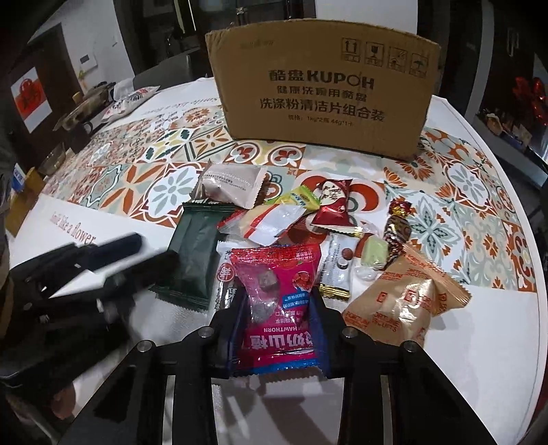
Relative to the camera, the spot at <315, 129> sits at a depth of 0.210 m.
The estimated depth of the spot at <295, 126> from the camera is 0.215 m.
The spot at <173, 221> sits 0.191 m from the camera.
Seen from the camera, the spot at <348, 134> lies at a depth of 0.203 m.
